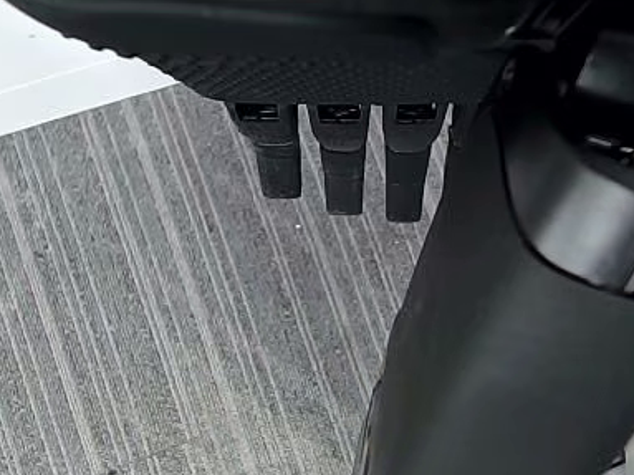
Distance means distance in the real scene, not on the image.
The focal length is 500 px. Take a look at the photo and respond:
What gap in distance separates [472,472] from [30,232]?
64.2 cm

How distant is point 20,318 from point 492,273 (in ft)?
2.182

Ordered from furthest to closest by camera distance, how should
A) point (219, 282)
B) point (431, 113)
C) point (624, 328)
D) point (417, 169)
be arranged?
point (219, 282)
point (417, 169)
point (431, 113)
point (624, 328)

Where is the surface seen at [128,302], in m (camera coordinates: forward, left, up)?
(0.615, 0.212, -0.072)

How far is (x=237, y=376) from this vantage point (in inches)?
23.99

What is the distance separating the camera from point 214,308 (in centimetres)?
60.8

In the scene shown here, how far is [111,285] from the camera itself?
2.020ft

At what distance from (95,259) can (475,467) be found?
599 mm

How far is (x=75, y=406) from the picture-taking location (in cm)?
61.9

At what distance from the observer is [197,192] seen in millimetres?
607

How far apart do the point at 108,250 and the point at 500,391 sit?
0.602m

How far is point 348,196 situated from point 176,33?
0.138m

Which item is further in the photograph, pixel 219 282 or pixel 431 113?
pixel 219 282

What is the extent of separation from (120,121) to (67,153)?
0.069 meters

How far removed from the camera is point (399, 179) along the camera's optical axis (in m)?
0.175

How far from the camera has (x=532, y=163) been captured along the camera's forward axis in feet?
0.190

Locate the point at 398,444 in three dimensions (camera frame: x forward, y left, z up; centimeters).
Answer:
(9.4, -1.5, -3.8)

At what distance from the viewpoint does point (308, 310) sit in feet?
1.985

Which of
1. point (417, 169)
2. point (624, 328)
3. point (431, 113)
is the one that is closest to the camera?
point (624, 328)

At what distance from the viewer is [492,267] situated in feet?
0.214

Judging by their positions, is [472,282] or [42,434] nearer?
[472,282]

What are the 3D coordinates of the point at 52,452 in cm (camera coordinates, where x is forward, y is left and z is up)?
(61.9, 28.9, -23.6)

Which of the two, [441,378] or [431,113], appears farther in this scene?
[431,113]
